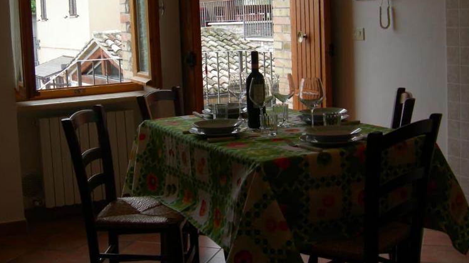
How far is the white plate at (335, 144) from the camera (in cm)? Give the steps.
Opposite edges: (297, 143), (362, 139)
Real span ≈ 23.9 cm
Apparent span = √((362 - 297)² + (143 - 139)²) = 65 px
Focal length ≈ 620 px
Distance = focal length · real span / apparent span = 620 · 23.9 / 65 = 228.0 cm
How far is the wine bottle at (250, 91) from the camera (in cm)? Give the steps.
Opposite edges: (255, 51), (255, 129)
Real span ≈ 34.2 cm
Apparent span = 129 - 51 = 78 px
Distance = focal length · real span / apparent span = 620 · 34.2 / 78 = 271.8 cm
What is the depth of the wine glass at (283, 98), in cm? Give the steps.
Opposite edges: (279, 74), (282, 126)
Real span ≈ 23.5 cm
Apparent span = √((282 - 279)² + (126 - 74)²) = 52 px
Distance = focal length · real span / apparent span = 620 · 23.5 / 52 = 280.2 cm
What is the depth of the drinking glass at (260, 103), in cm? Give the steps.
Opposite edges: (254, 77), (263, 128)
Real span ≈ 22.2 cm
Apparent span = √((263 - 254)² + (128 - 77)²) = 52 px
Distance = focal length · real span / apparent span = 620 · 22.2 / 52 = 264.7 cm
